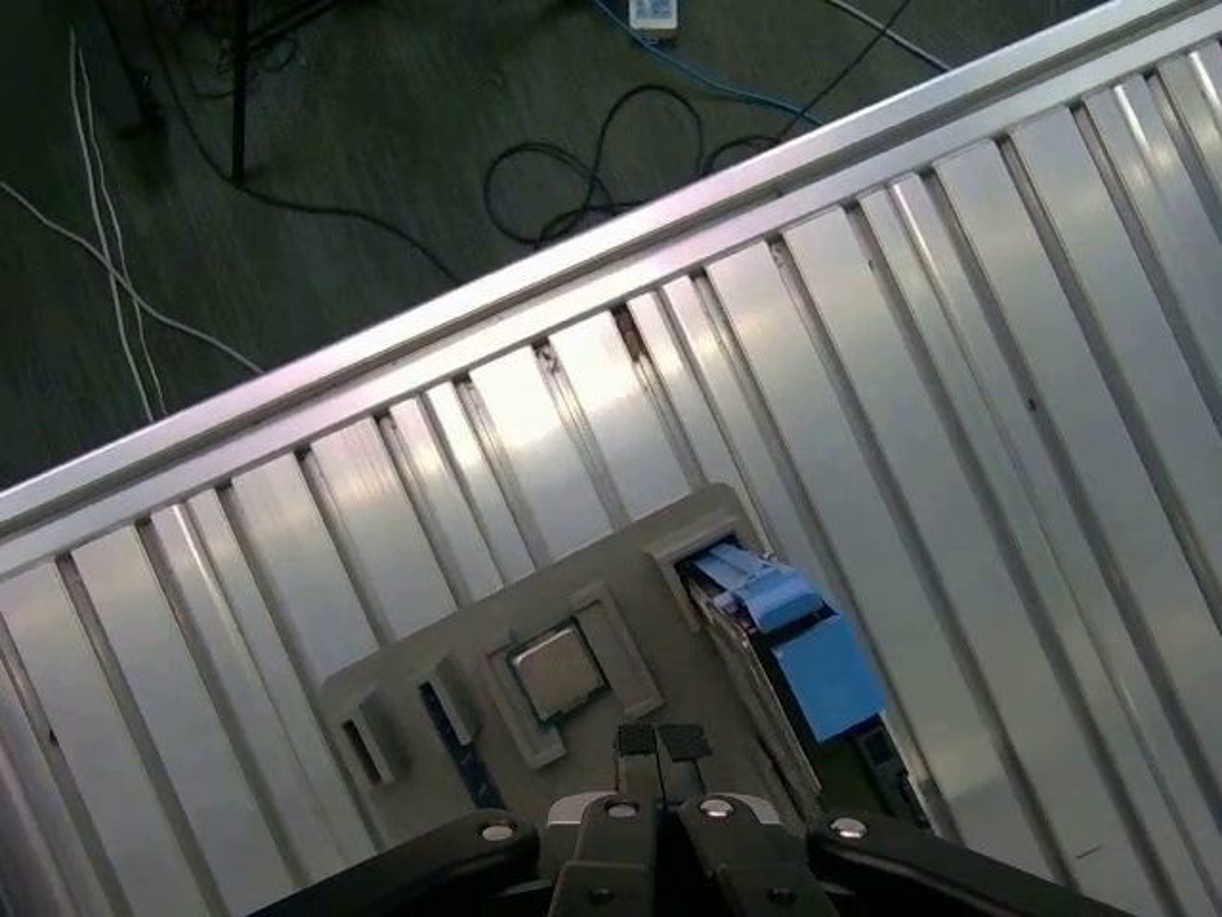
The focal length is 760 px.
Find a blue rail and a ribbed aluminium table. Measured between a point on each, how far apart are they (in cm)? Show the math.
Blue rail: at (793, 652), depth ≈ 18.9 cm
Ribbed aluminium table: at (993, 344), depth ≈ 35.5 cm
Difference in the image plane ≈ 17.1 cm
Depth difference = 35.5 - 18.9 = 16.6 cm
Total distance = sqrt(difference in the image plane^2 + depth difference^2) = sqrt(17.1^2 + 16.6^2) = 23.8 cm
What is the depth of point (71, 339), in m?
1.181
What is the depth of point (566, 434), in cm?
35.0
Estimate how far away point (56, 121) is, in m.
1.181
